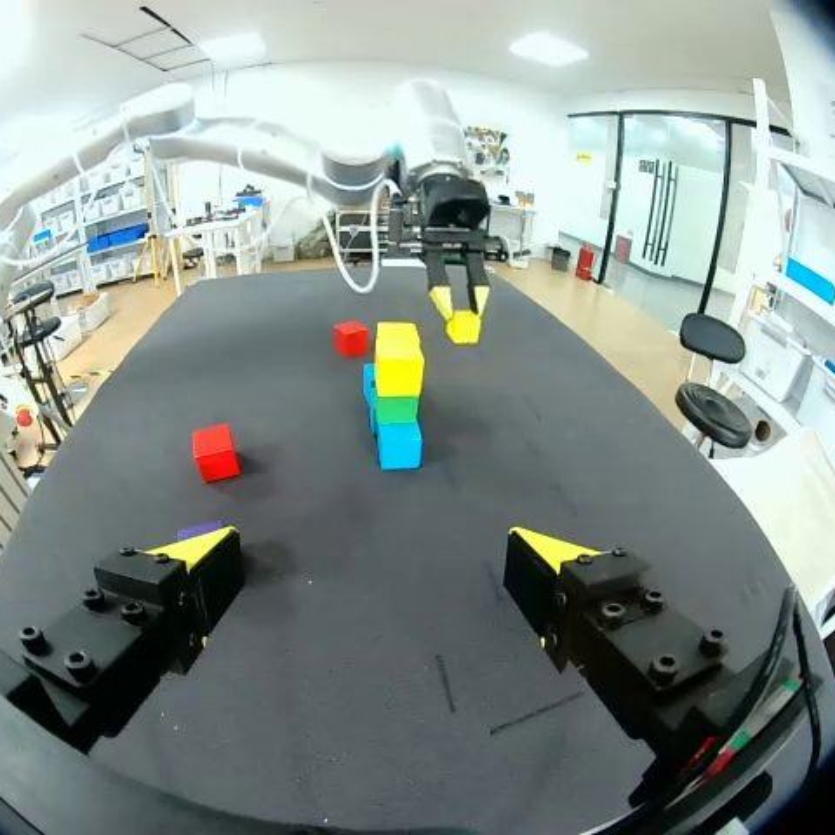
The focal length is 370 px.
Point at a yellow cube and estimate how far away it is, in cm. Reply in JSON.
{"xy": [463, 329], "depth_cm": 42.9}
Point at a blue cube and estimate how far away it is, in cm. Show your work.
Pixel: (400, 439)
Edge pixels: (378, 446), (421, 446)
Span in the image = 421 - 378 = 43 px
True span: about 3.2 cm
Depth = focal length * true span / span in the image = 370 * 3.2 / 43 = 27.5 cm
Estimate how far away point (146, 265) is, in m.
3.578
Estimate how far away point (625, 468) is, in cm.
28.4
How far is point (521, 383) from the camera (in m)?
0.395
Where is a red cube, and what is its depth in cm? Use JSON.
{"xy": [214, 453], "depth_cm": 24.6}
